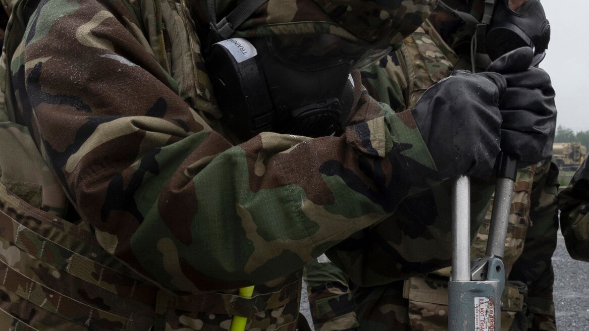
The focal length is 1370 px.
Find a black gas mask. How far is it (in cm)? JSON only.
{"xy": [280, 68], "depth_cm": 140.0}
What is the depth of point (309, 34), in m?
1.374
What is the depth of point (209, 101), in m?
1.420
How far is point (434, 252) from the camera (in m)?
1.544
